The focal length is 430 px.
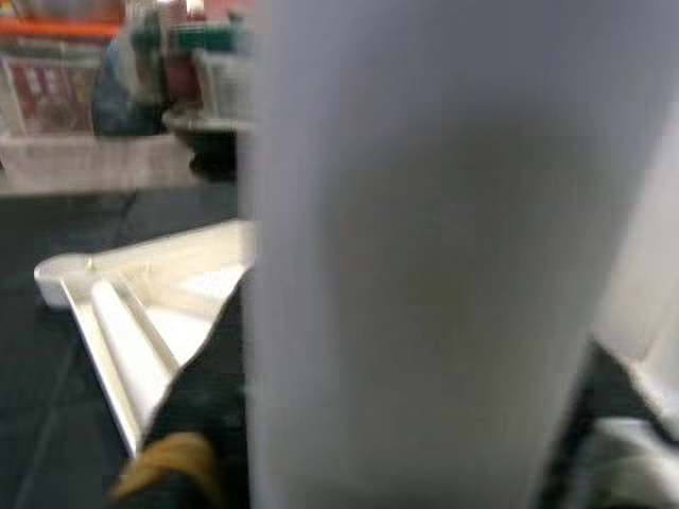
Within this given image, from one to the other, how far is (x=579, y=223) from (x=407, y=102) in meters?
0.028

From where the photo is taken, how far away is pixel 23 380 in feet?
1.178

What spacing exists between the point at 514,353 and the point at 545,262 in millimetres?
14

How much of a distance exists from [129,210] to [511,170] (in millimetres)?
730

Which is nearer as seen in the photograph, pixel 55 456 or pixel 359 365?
pixel 359 365

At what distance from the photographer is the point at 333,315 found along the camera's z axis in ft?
0.200

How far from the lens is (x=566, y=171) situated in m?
0.054

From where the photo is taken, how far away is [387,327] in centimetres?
6.1

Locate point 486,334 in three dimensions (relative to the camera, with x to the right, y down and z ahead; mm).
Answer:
(21, 12, 61)

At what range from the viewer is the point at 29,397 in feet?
1.127

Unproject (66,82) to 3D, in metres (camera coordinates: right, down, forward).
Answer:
(-0.694, -0.424, 1.089)

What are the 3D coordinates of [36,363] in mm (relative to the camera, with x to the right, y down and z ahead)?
(-267, 101, 377)

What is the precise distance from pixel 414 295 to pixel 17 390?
41.2cm

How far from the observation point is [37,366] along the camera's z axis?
0.373 m

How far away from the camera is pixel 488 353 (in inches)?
2.45

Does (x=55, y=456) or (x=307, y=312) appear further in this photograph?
(x=55, y=456)

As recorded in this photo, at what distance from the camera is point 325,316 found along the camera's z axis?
61 mm

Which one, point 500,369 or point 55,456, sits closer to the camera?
point 500,369

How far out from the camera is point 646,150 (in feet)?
0.184

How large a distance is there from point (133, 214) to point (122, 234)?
0.077 metres

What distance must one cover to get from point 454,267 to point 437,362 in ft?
0.048
